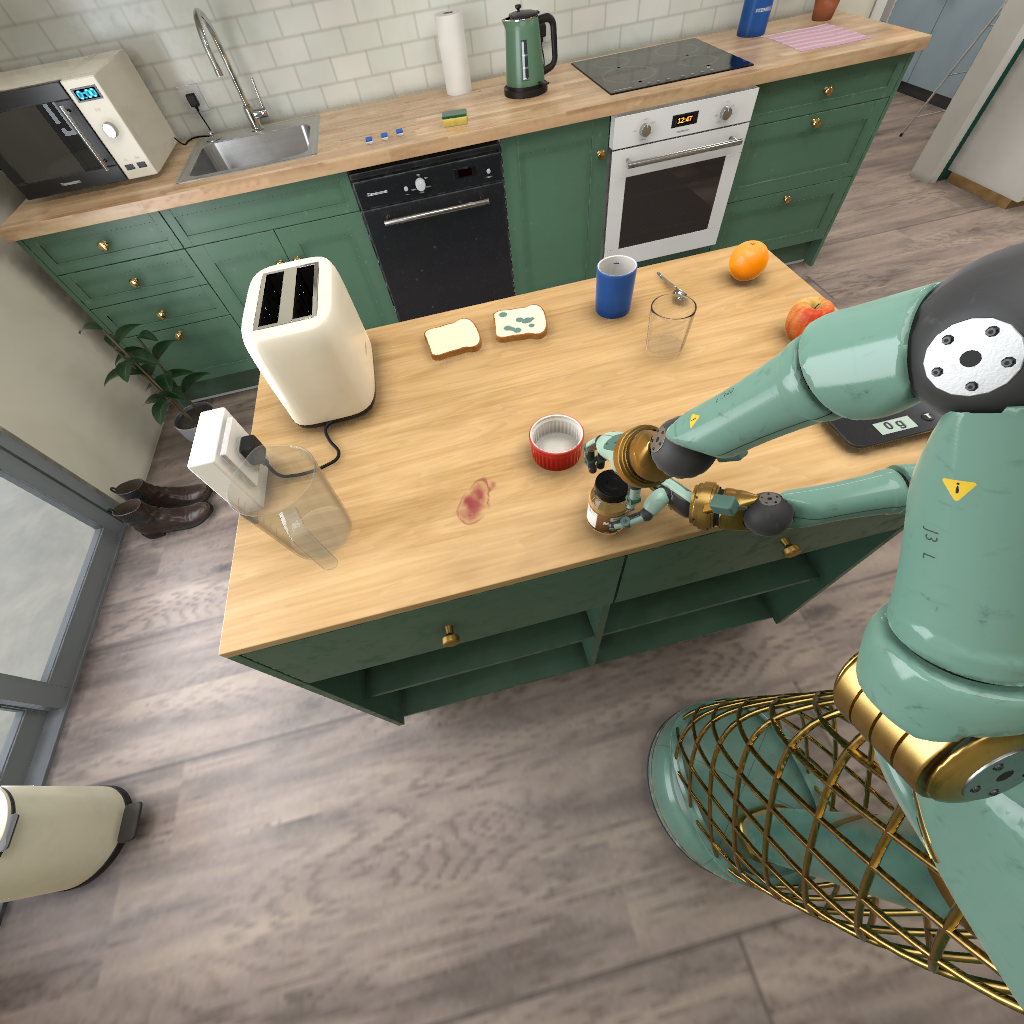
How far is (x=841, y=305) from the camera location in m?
2.259

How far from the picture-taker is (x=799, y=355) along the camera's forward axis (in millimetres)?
238

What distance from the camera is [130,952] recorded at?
112.9 cm

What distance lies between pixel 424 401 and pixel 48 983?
70.26 inches

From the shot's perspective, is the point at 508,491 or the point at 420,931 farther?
the point at 420,931

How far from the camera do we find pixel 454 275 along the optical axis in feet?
6.711

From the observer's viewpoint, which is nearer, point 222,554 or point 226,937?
point 226,937

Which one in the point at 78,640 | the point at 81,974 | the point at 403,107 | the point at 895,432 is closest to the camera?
the point at 895,432

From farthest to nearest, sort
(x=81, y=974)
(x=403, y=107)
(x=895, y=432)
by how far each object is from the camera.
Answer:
(x=403, y=107) → (x=81, y=974) → (x=895, y=432)

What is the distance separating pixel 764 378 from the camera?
26.8 cm

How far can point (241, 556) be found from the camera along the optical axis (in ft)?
2.254

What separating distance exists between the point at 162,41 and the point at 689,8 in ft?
7.216

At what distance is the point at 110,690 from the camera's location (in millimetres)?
1517

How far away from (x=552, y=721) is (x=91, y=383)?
2.383 metres

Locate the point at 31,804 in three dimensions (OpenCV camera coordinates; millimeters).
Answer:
(-1197, 729, 1071)

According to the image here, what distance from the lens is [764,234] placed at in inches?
88.85

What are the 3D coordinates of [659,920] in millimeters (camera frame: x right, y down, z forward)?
(365, 1011, 1064)

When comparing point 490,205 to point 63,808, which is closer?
point 63,808

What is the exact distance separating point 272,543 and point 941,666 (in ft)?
2.533

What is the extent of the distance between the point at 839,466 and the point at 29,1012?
2.221 metres

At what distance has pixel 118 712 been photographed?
1472 millimetres

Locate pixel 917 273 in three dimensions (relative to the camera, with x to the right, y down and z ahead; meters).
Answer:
(2.208, -1.299, 2.341)

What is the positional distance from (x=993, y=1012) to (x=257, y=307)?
206.9 cm
